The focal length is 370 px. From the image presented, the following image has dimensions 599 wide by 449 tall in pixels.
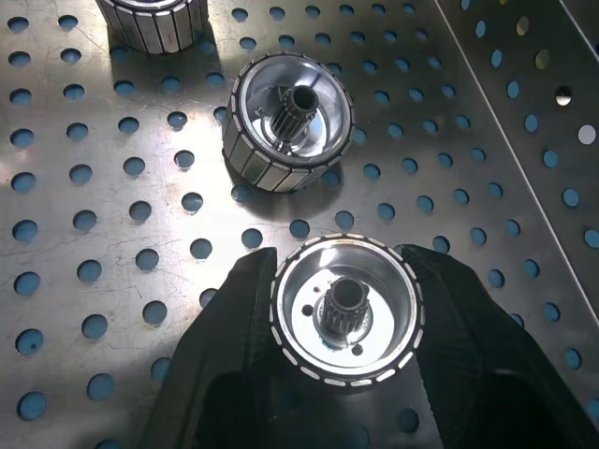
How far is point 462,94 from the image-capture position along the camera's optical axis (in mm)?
146

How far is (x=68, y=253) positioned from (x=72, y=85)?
2.26 inches

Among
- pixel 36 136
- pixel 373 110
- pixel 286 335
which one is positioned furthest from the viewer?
pixel 373 110

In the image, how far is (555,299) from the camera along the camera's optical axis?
0.393ft

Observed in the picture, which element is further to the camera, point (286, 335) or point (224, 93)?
point (224, 93)

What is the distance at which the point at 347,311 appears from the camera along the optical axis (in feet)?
0.275

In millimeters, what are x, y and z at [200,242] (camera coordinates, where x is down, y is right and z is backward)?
(4, -30, -109)

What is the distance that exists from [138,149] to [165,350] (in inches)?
2.44

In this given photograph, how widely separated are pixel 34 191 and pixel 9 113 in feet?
0.093

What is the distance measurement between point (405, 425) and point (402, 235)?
5.5 cm

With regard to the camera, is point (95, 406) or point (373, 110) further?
point (373, 110)

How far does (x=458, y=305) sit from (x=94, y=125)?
0.116m

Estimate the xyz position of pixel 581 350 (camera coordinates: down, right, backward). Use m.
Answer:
(0.039, 0.089, -0.115)

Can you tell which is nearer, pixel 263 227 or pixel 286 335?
pixel 286 335

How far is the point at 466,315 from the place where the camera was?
72 mm

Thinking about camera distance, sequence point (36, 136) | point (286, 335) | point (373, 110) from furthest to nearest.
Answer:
1. point (373, 110)
2. point (36, 136)
3. point (286, 335)

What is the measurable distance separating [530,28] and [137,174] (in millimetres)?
143

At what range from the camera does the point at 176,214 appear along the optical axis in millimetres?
110

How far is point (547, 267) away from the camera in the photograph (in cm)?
12.4

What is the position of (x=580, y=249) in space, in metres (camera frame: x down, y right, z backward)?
(0.007, 0.093, -0.121)

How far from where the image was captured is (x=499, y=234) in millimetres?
125

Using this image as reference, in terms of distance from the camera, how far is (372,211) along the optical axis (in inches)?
4.73

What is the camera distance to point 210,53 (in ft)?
0.434
